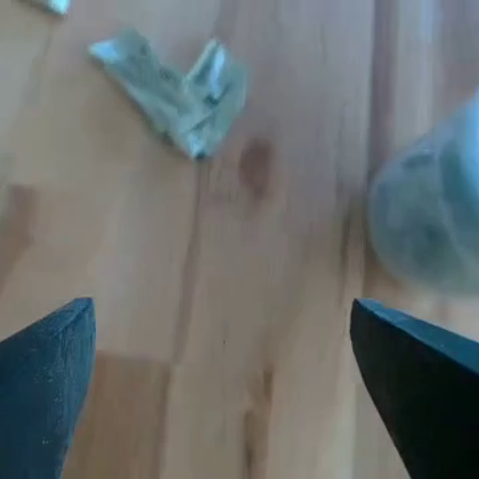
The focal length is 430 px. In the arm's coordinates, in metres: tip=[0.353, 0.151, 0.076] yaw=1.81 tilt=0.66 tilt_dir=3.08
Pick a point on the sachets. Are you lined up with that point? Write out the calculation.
Sachets: at (174, 87)
Spot straight below the gripper: (168, 333)
Offset right in the image ≈ 0.000 m
Offset up in the image ≈ 0.116 m
Image right, in the arm's axes = (cos(yaw), sin(yaw)) = (cos(1.81), sin(1.81)) = (-0.237, 0.972)
Image up, in the arm's axes = (-sin(yaw), cos(yaw)) = (-0.972, -0.237)
Move = offset right · image right + offset up · image up = 0.000 · (-0.237, 0.972) + 0.116 · (-0.972, -0.237) = (-0.113, -0.027) m
Goal = tip + move = (0.353, 0.151) + (-0.113, -0.027) = (0.240, 0.124) m
Length of the move = √((-0.113)² + (-0.027)²) = 0.116 m
Lined up (within 0.02 m)? 0.116 ≥ 0.02, so no
